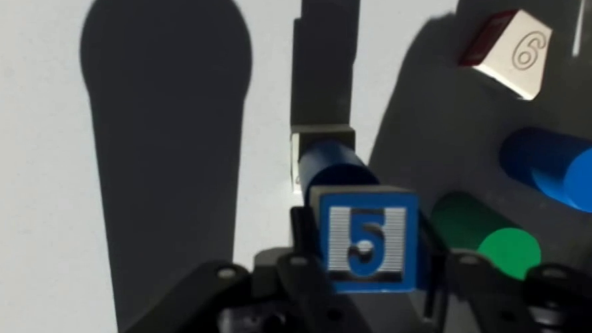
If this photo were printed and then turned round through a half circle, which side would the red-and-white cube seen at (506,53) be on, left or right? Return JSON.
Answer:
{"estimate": "left"}
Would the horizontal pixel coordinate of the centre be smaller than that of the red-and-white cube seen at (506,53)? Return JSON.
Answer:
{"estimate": "yes"}
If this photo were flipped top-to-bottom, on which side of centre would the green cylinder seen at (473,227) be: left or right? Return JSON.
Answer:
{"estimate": "right"}
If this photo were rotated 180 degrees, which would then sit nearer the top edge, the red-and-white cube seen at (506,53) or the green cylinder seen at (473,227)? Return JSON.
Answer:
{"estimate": "the green cylinder"}
